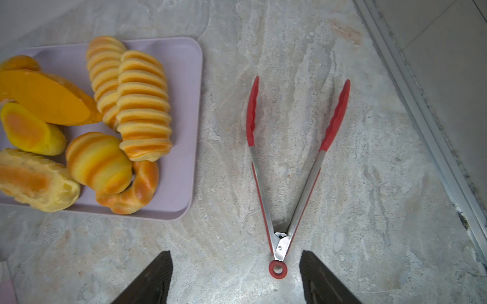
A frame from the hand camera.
<question>Compute the up-down displacement of the fake bread located at 132,105 from the gripper's pointing axis in the gripper's frame. [centimetres] Count up as positive.</question>
<answer>+5.1</answer>
<question>Along the tool's up/down axis, how far is the lilac tray located at 181,132 from the gripper's pointing line (centimetres)? Positive means up.</question>
<answer>+0.8</answer>
<question>i need the depth for the fake bread located at 132,105
[centimetres]</question>
<answer>22.3</answer>
<question>How far do the fingertips need to slide left or right to match up with the fake bread located at 132,105 (centimetres)? Count right as positive.</question>
<answer>-13.0</answer>
<question>In the approach direction, what's the distance between the fingertips and the lilac tray located at 181,132 (centimetres)?</question>
<answer>20.0</answer>
<question>What direction, left or right, puts the gripper in line with the lilac tray located at 181,132?</question>
<answer>left</answer>
